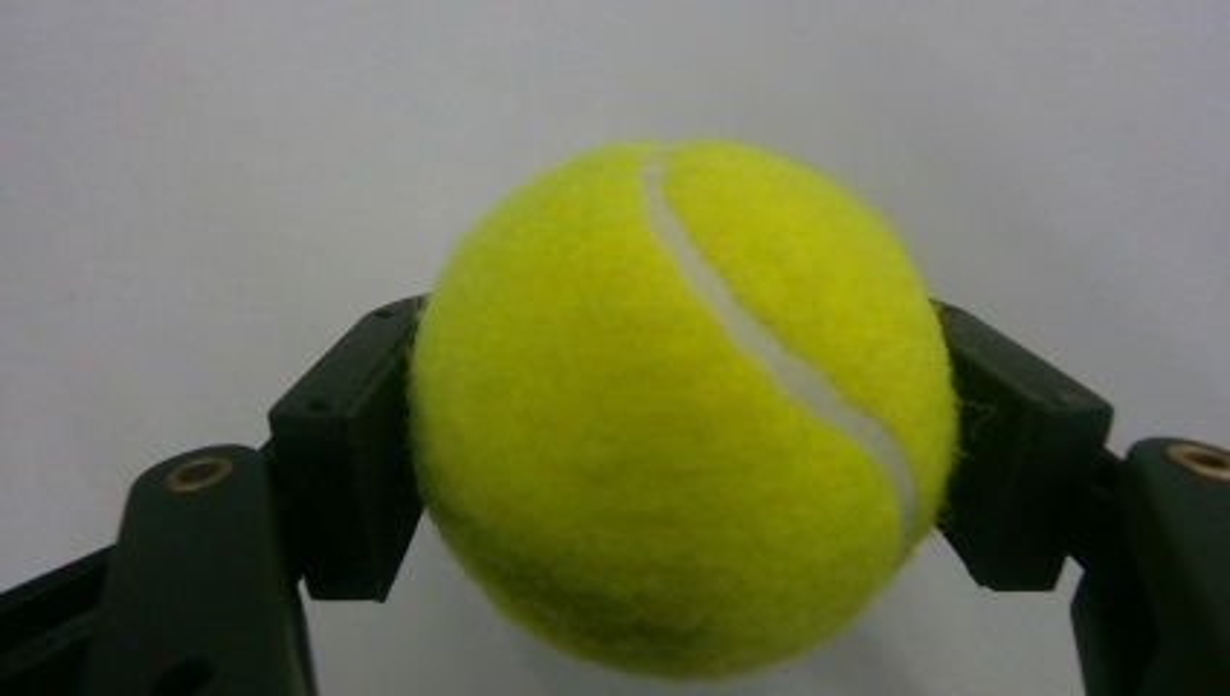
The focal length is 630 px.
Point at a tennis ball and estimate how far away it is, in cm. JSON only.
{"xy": [686, 404], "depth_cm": 6.1}
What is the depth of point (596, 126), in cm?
16.7
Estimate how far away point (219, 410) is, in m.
0.152
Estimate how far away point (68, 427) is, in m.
0.153
